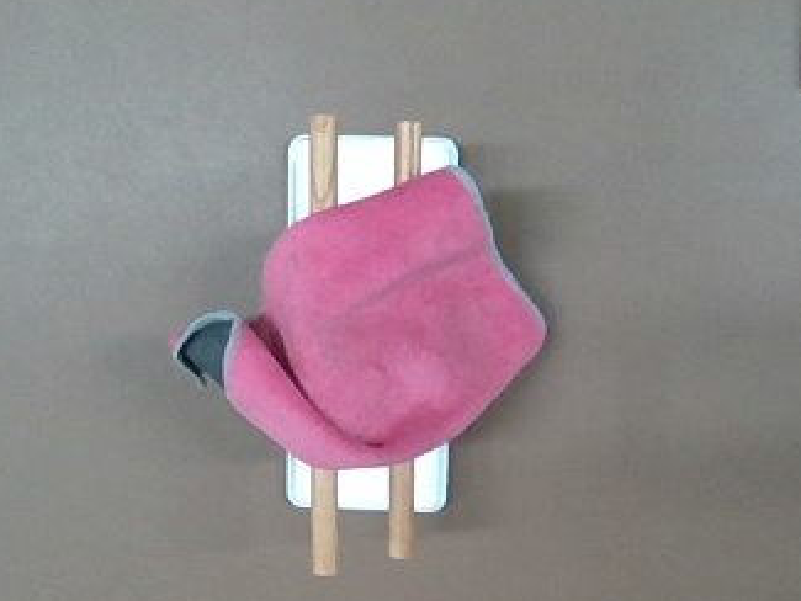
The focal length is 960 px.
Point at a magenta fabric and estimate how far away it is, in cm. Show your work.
Position in the image: (390, 331)
Endpoints: (267, 433), (486, 224)
Size in pixels = sqrt((486 - 267)^2 + (433 - 224)^2) = 303 px
True size ≈ 16.3 cm
Depth = focal length * true size / size in pixels = 960 * 16.3 / 303 = 51.6 cm
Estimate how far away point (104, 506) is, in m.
0.651
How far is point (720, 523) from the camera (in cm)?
63.8
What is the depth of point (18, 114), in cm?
60.4
